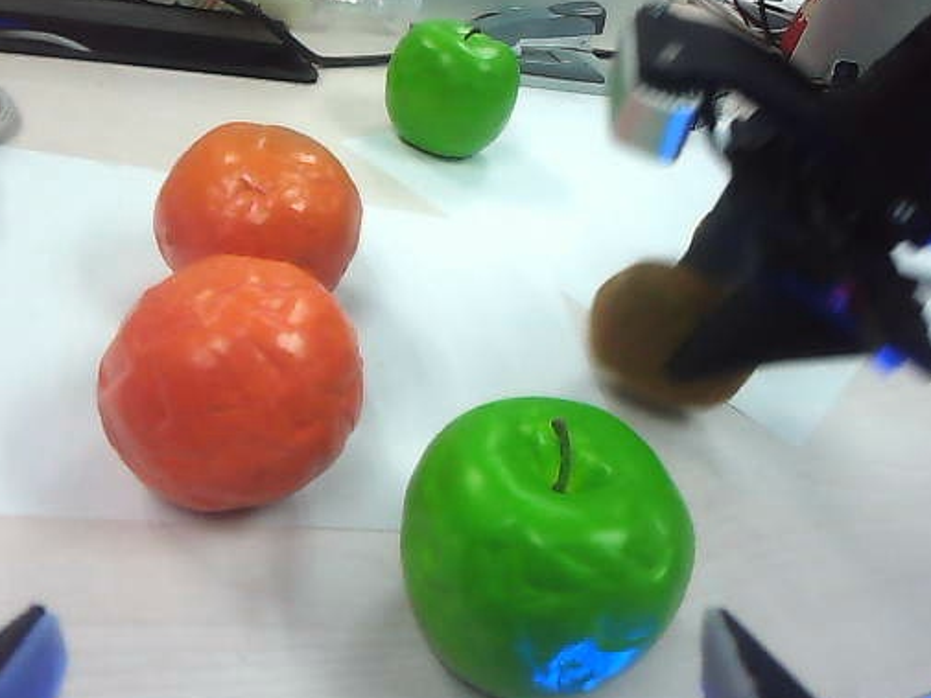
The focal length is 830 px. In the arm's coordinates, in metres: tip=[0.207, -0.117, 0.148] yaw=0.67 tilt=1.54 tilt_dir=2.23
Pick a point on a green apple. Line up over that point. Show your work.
Green apple: at (546, 551)
Where the gripper would land: below the picture
Gap right in the picture ≈ 0.046 m
Gap up in the picture ≈ 0.079 m
Picture right, in the arm's axes = (cos(yaw), sin(yaw)) = (cos(0.67), sin(0.67)) = (0.784, 0.621)
Picture up, in the arm's axes = (-sin(yaw), cos(yaw)) = (-0.621, 0.784)
Move = gap right · picture right + gap up · picture up = 0.046 · (0.784, 0.621) + 0.079 · (-0.621, 0.784) = (-0.013, 0.091) m
New position = tip + move = (0.207, -0.117) + (-0.013, 0.091) = (0.194, -0.026) m
Distance to move = √((-0.013)² + 0.091²) = 0.092 m
Lined up to begin with (within 0.02 m)? 0.092 ≥ 0.02, so no
